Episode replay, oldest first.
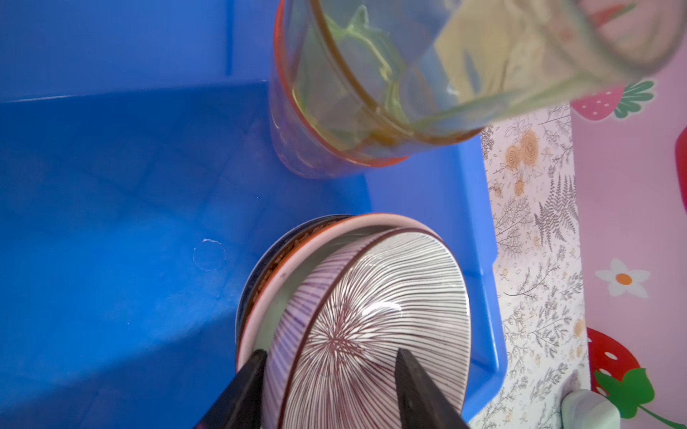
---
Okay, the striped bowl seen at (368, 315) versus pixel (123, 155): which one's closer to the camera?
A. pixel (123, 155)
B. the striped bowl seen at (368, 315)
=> B
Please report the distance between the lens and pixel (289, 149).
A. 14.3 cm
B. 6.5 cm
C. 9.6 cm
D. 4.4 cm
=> A
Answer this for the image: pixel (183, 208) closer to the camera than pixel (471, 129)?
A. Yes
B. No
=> B
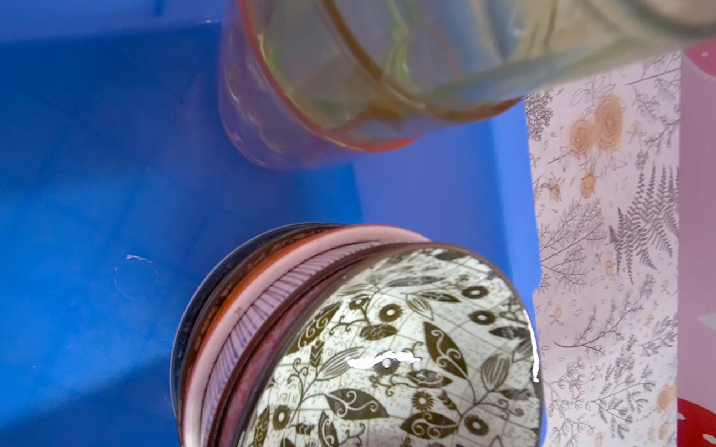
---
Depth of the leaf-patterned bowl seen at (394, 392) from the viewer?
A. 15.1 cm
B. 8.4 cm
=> A
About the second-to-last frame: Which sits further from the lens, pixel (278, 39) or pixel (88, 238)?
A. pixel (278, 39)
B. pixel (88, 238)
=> B
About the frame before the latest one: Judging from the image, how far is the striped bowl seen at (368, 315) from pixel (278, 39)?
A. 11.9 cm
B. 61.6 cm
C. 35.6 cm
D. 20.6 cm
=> A
